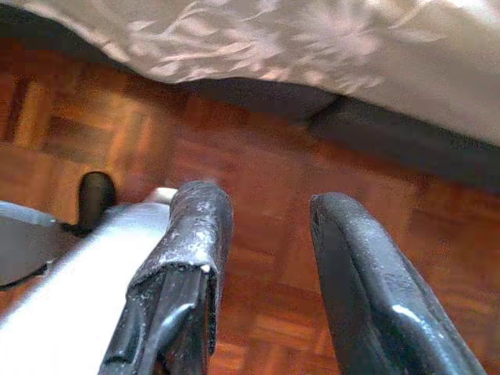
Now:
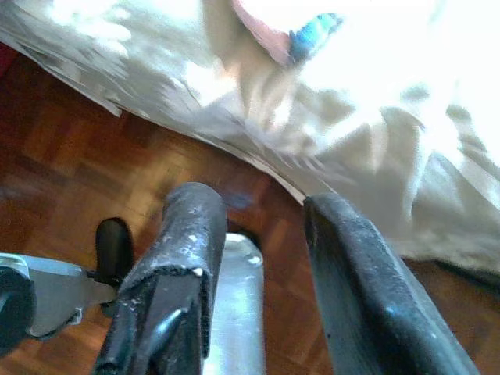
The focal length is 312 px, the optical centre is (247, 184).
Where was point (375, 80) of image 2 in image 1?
out of view
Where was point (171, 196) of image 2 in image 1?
on the gripper
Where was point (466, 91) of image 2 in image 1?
out of view
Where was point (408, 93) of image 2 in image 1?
out of view
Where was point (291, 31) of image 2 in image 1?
out of view
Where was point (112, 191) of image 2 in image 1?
out of view
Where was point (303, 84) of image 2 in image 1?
out of view
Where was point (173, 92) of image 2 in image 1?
out of view
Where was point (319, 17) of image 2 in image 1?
out of view
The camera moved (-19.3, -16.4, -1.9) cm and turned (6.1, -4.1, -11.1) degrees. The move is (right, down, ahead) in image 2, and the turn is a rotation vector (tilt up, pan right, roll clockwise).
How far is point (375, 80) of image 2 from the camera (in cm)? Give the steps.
In image 1: out of view, so can't triangulate
Estimated depth ≈ 23.8 cm
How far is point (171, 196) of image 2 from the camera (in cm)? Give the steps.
In image 1: it moves with the camera, so can't triangulate
Estimated depth ≈ 8.6 cm
